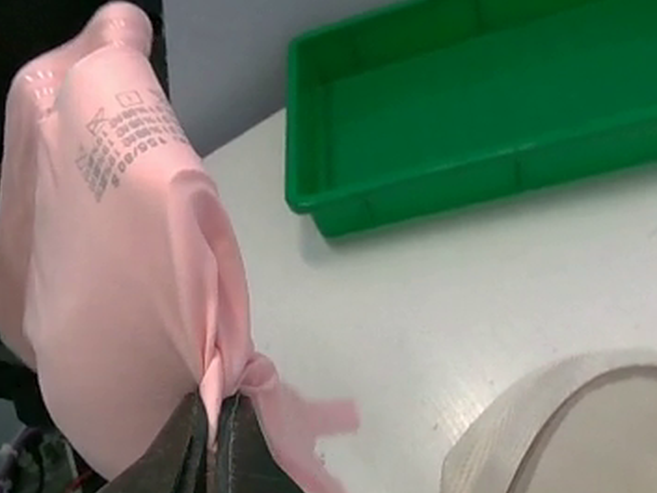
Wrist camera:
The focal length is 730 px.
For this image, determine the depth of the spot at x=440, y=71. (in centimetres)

75.9 centimetres

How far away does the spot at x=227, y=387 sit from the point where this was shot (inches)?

5.3 inches

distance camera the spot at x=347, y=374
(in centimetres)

56.5 centimetres

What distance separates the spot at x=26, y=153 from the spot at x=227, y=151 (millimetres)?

635 millimetres

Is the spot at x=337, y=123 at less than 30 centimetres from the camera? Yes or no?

no

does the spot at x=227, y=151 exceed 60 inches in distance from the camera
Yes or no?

no

